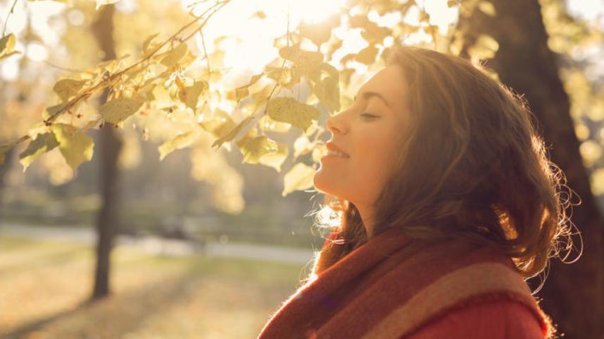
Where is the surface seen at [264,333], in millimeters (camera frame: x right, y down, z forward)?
(-113, 489, 1827)

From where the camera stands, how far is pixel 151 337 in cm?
833

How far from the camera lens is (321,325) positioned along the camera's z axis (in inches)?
68.6

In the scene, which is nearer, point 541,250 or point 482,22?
point 541,250

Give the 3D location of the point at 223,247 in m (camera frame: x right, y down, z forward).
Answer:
(-2.54, 2.53, 19.88)

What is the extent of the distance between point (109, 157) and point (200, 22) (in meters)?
8.20

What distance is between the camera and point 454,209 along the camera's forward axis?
5.48ft

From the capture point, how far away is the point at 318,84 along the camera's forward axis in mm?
1805

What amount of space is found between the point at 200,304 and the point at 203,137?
303 centimetres

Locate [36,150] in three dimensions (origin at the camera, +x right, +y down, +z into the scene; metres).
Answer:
(-0.78, -0.06, 1.80)

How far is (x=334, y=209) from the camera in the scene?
97.2 inches

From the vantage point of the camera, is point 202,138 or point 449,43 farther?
point 202,138

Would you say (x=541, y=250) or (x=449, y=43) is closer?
(x=541, y=250)

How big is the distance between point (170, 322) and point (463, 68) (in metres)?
8.15

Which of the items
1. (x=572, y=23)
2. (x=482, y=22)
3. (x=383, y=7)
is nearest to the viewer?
(x=383, y=7)

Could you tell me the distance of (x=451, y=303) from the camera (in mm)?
1460

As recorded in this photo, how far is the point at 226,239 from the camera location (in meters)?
21.9

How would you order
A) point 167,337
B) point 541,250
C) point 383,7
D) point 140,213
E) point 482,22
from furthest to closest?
point 140,213, point 167,337, point 482,22, point 383,7, point 541,250

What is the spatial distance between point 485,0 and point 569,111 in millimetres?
815

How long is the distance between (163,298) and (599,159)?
8498mm

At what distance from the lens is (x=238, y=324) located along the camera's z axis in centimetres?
919

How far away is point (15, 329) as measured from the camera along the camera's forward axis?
8.46 m

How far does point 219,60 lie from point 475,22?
145 centimetres
